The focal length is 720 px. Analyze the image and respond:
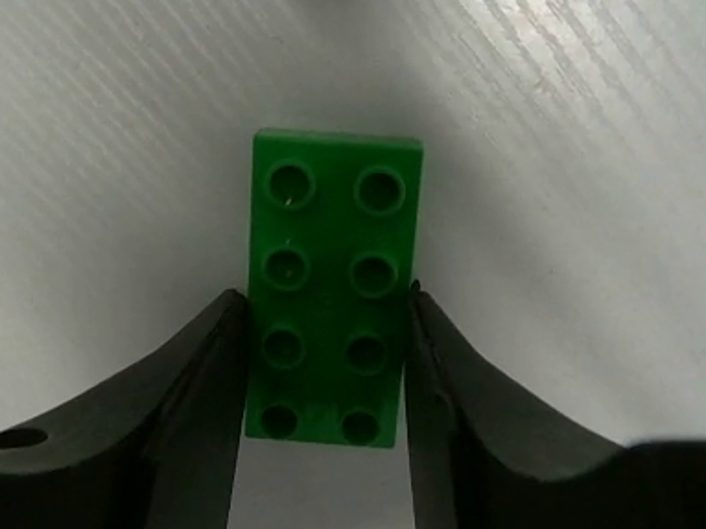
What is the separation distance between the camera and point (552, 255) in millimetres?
145

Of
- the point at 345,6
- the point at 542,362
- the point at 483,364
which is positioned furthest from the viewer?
the point at 542,362

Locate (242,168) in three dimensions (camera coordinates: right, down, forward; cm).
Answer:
(-2.2, -1.9, 14.1)

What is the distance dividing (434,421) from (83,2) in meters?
0.101

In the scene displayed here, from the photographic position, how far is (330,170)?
0.128 metres

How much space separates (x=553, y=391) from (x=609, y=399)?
1.2 cm

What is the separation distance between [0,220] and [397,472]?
0.329ft

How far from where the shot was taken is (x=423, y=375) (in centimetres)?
10.0

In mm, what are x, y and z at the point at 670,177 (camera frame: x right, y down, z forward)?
(62, -17, 139)

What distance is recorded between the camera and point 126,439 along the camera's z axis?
76mm

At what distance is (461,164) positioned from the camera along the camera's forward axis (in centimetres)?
14.0

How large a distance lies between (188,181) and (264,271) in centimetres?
2.7

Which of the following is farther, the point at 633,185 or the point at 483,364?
the point at 633,185

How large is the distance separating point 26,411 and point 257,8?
0.102 m

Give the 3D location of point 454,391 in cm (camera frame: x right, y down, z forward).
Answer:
(1.3, 1.6, 9.4)

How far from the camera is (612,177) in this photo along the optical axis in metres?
0.140

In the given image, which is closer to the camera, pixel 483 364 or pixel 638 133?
pixel 483 364

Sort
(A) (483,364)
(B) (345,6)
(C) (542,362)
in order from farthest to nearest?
1. (C) (542,362)
2. (B) (345,6)
3. (A) (483,364)

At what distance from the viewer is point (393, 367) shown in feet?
0.456

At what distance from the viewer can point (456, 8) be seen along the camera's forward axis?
130mm

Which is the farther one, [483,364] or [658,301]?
[658,301]

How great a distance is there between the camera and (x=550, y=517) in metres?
0.041
